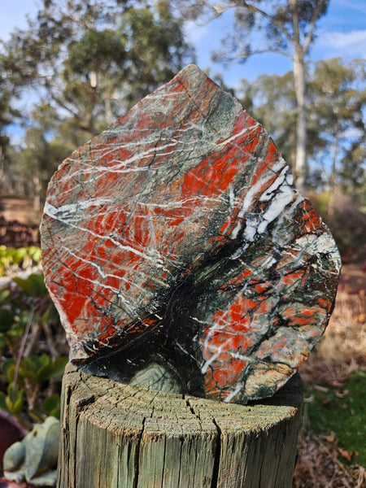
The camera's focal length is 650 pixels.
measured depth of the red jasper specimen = 0.50 metres
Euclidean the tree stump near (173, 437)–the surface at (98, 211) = 0.18 metres
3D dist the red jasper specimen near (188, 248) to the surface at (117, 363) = 0.10 metres
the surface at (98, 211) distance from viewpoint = 0.50 metres
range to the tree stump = 0.47 metres
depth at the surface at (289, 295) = 0.49 metres
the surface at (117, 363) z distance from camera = 0.50 metres
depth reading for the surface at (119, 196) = 0.50 metres
